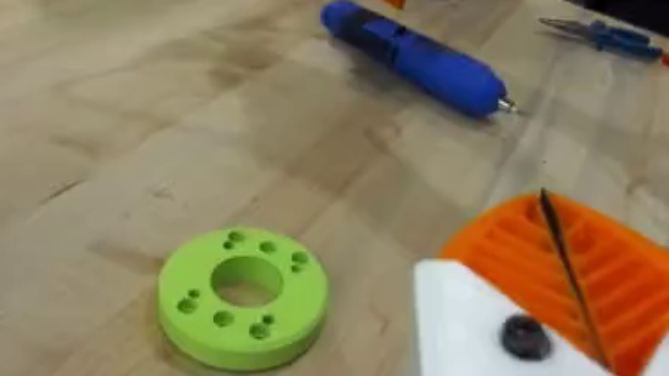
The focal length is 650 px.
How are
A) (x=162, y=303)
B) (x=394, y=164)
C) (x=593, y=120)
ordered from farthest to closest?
(x=593, y=120) → (x=394, y=164) → (x=162, y=303)

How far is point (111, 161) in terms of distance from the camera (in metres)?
0.477

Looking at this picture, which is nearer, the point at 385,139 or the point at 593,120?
the point at 385,139

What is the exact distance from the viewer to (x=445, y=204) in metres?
0.505

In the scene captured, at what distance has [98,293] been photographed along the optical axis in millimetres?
383

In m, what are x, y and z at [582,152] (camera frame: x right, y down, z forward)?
(0.242, -0.035, 0.613)

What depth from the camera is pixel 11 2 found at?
0.642m

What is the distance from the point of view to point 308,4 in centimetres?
77.4

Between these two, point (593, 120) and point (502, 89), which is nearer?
point (502, 89)

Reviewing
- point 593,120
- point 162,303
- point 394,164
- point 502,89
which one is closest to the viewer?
point 162,303

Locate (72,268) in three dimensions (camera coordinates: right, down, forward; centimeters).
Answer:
(-15.3, 4.7, 39.4)

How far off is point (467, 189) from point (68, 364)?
1.041 feet

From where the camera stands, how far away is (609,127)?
26.16 inches

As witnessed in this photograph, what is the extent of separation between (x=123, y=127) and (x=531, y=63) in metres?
0.478

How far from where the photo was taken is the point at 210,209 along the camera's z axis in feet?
1.494

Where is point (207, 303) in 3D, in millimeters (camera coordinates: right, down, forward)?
(-68, 63, 360)

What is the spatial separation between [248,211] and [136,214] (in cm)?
7.3

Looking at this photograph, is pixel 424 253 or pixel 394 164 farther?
pixel 394 164

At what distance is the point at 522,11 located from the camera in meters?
0.896

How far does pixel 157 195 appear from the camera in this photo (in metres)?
0.458

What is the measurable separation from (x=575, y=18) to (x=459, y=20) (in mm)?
214

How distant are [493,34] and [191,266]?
1.862 ft
